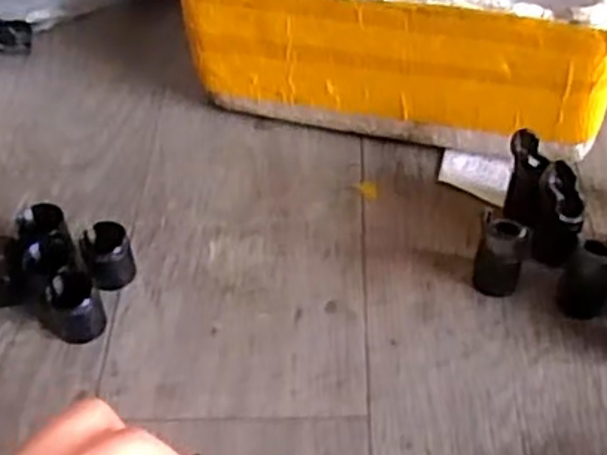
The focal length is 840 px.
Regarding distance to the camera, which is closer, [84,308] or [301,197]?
[84,308]

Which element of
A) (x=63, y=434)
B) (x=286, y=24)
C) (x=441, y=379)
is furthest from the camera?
(x=286, y=24)

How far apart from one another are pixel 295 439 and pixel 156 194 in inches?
6.42

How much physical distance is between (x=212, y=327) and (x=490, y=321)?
13.4 centimetres

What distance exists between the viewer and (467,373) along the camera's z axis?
391 mm

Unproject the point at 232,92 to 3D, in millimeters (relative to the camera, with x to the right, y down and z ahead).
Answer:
(-41, -79, 489)

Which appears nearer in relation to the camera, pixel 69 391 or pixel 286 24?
pixel 69 391

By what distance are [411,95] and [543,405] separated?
0.570ft

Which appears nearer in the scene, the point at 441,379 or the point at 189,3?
the point at 441,379

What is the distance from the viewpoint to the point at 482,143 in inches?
18.28

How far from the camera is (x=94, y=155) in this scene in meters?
0.488

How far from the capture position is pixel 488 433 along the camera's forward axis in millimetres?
372

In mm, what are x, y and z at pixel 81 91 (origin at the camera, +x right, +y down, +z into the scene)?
(-137, -84, 522)

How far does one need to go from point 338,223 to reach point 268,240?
3.8cm

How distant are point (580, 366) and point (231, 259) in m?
0.179

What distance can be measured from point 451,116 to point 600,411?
6.67 inches

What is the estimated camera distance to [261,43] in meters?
0.451

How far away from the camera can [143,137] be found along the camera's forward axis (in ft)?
1.624

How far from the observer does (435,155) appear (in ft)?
1.569

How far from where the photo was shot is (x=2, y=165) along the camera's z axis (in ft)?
1.591

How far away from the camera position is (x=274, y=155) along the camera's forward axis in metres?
0.484

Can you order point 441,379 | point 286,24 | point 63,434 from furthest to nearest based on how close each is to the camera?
point 286,24, point 441,379, point 63,434

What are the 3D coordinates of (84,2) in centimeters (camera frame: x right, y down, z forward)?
(-15.0, -15.4, 57.4)
